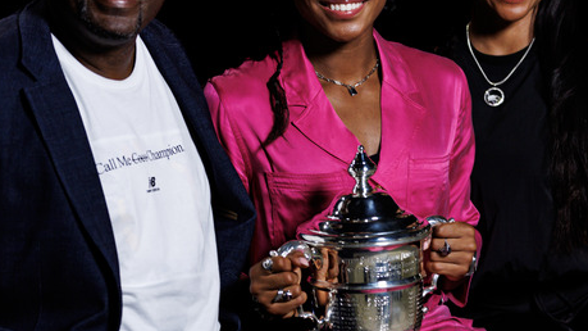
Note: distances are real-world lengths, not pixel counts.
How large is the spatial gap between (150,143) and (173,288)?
292 mm

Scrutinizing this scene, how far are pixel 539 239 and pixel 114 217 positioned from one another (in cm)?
125

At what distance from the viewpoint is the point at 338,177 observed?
2.52 meters

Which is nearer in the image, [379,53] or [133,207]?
[133,207]

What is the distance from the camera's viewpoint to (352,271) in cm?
218

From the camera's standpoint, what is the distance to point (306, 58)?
104 inches

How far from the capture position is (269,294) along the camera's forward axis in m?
2.30

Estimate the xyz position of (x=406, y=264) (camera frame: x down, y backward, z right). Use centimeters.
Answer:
(21, -221, 24)

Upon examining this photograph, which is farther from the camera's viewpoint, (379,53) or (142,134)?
(379,53)

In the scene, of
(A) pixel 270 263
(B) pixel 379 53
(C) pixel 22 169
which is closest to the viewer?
(C) pixel 22 169

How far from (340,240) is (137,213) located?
0.42m

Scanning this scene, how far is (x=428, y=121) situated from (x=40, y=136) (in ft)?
3.45

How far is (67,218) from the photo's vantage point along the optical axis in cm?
193

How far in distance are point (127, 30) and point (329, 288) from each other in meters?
0.68

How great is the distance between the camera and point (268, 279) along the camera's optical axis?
7.52 ft

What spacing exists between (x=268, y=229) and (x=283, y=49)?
465 millimetres

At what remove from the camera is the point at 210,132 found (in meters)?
2.27

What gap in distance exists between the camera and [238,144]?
2.53 metres

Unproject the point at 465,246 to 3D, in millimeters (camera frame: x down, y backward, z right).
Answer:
(187, -2414, 395)

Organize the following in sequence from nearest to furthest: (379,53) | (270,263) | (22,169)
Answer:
(22,169) < (270,263) < (379,53)

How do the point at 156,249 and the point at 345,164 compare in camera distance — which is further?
the point at 345,164

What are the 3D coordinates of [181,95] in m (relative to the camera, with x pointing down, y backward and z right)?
(-0.15, -2.25, -0.24)

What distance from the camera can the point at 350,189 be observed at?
254cm
